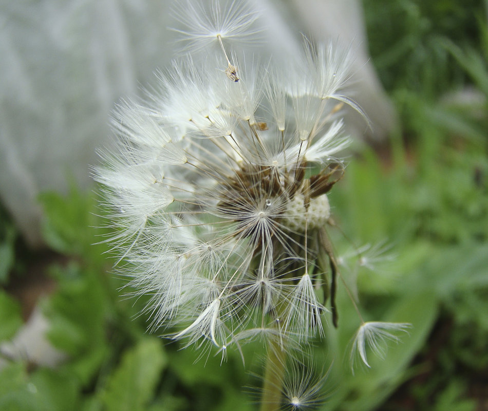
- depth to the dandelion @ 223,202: 88 mm
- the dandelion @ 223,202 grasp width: 39 mm
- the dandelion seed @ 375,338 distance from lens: 91 mm
